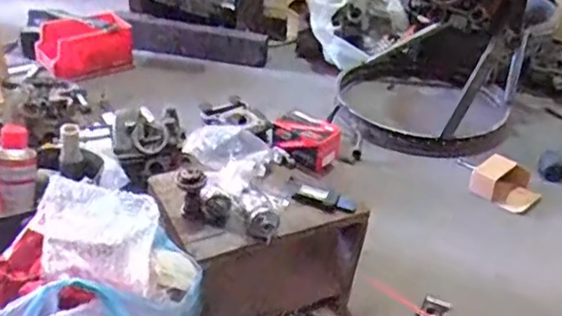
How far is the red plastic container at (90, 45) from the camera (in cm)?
168.3
